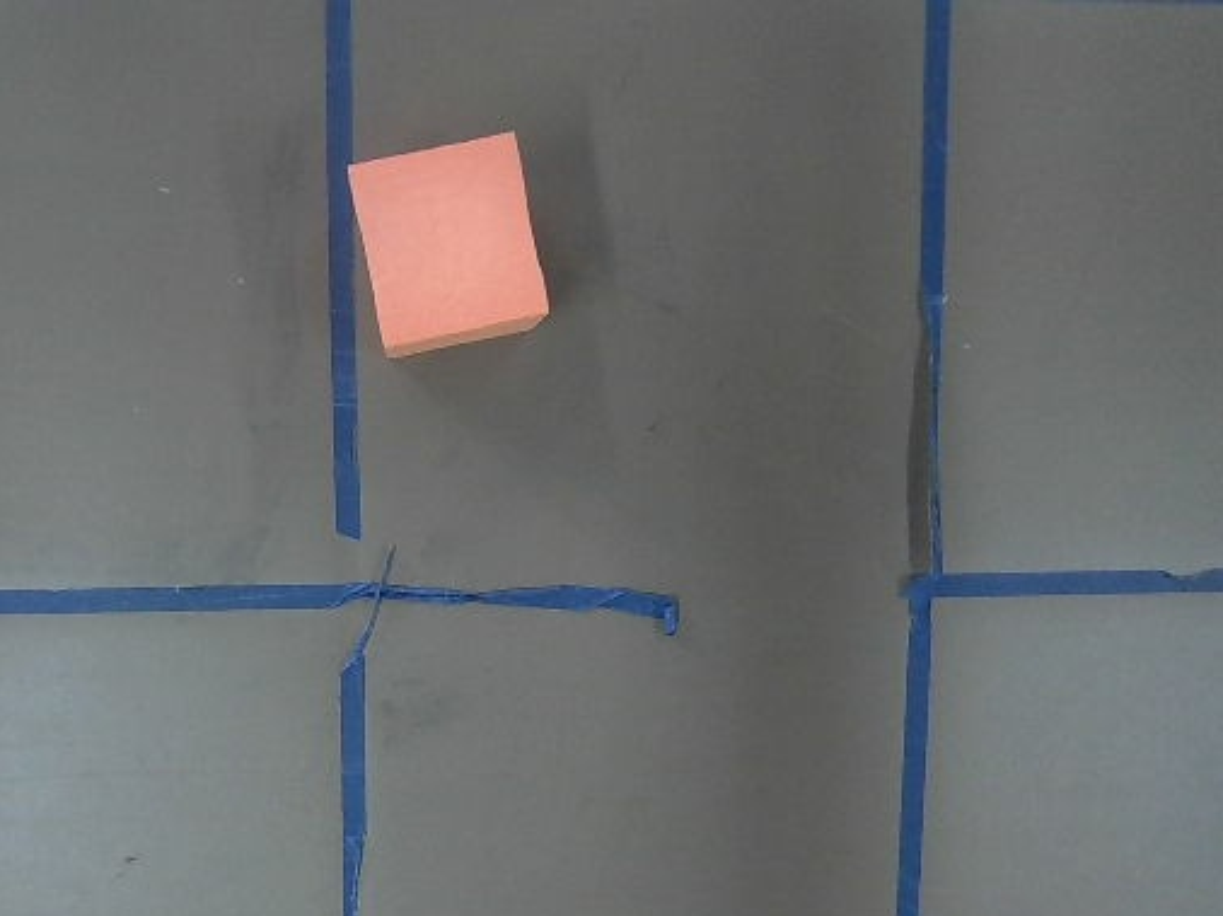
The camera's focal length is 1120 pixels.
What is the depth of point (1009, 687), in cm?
47.6
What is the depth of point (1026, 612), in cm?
47.2
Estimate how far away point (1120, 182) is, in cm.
45.2
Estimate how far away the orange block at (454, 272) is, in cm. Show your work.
True span ~ 6.6 cm
Endpoints: (430, 149), (468, 341)
Span in pixels = sqrt((468 - 430)**2 + (341 - 149)**2) = 196 px
Depth = focal length * true span / span in pixels = 1120 * 6.6 / 196 = 37.7 cm
